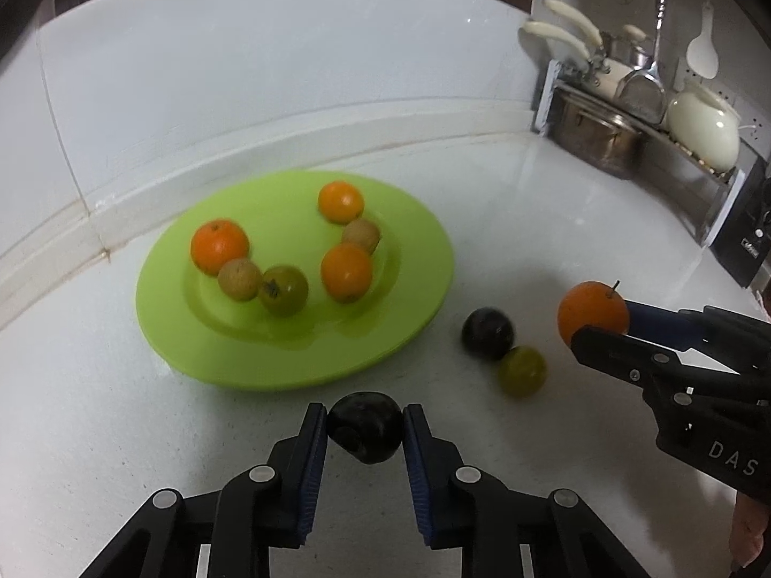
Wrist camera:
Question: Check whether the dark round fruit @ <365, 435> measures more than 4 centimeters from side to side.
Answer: no

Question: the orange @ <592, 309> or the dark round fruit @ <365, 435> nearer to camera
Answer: The closer one is the dark round fruit.

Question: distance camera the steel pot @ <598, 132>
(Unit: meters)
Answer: It's roughly 0.366 meters from the lens.

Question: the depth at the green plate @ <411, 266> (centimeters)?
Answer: Around 20.2 centimeters.

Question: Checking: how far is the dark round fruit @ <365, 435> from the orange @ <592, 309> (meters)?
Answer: About 0.116 meters, straight-line.

